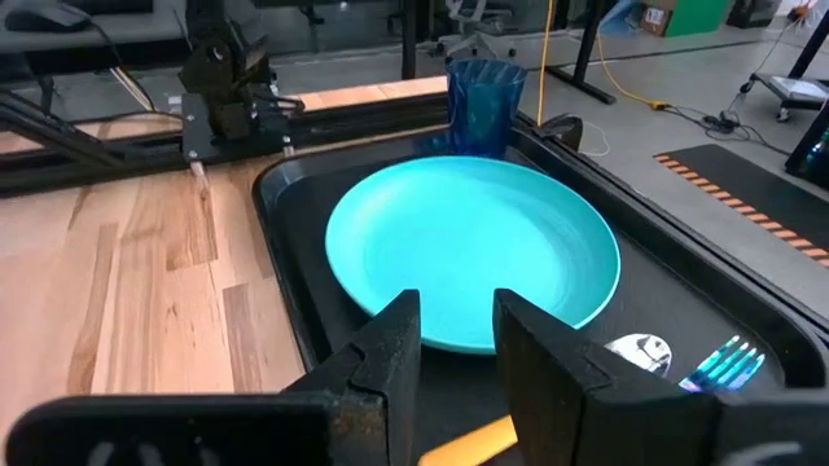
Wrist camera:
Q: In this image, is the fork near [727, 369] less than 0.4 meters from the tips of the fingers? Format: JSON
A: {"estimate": true}
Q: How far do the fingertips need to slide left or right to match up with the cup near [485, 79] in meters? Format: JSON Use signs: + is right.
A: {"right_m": 0.062}
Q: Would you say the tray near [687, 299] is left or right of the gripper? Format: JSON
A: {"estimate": "right"}
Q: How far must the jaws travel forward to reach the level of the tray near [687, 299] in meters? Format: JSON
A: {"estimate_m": 0.228}
